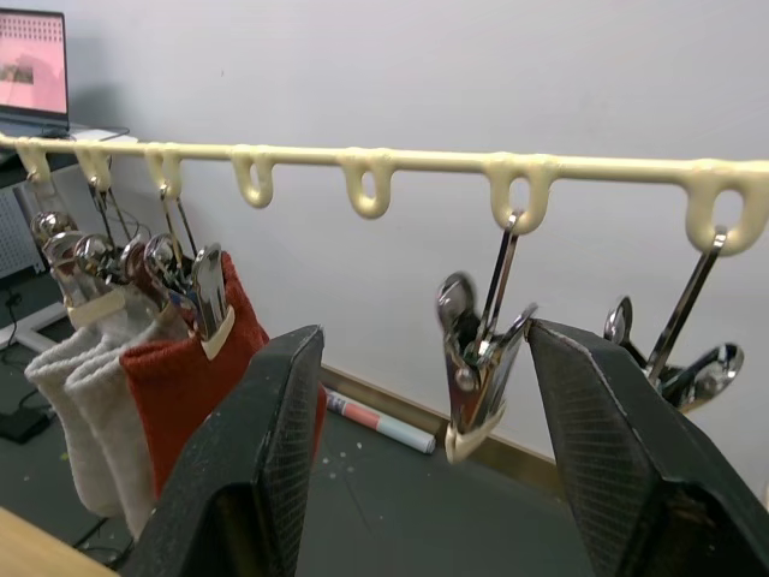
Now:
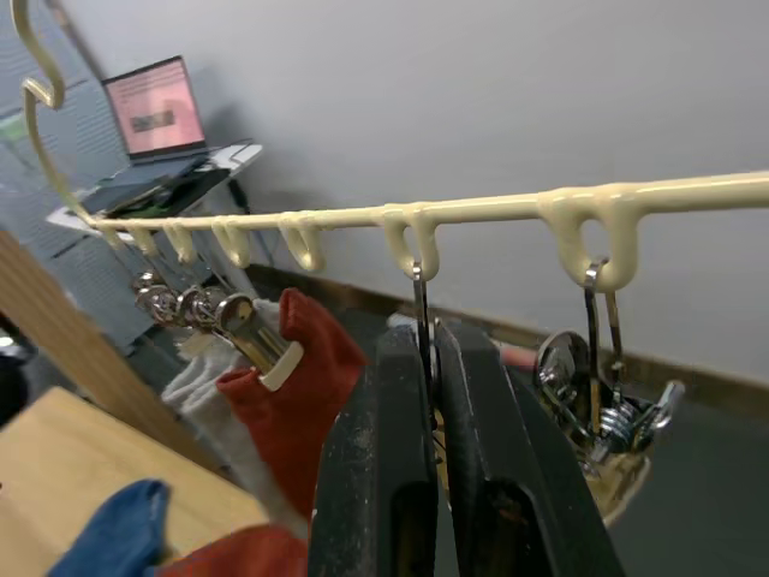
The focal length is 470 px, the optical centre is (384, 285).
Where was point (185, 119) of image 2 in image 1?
[47, 83]
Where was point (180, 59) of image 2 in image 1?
[61, 17]
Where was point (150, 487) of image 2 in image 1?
out of view
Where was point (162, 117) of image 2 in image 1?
[15, 71]
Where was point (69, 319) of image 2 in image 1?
out of view
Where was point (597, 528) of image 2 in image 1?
on the gripper
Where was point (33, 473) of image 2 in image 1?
out of view
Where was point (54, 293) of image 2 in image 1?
out of view
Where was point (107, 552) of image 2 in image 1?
out of view
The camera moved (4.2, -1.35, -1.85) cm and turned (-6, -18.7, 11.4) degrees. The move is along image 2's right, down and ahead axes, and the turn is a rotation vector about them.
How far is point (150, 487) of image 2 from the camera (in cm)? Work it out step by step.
Match in image 1: out of view, so can't triangulate
Depth ≈ 38.4 cm
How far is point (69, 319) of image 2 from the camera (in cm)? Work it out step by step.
Match in image 1: out of view, so can't triangulate
Depth ≈ 44.4 cm
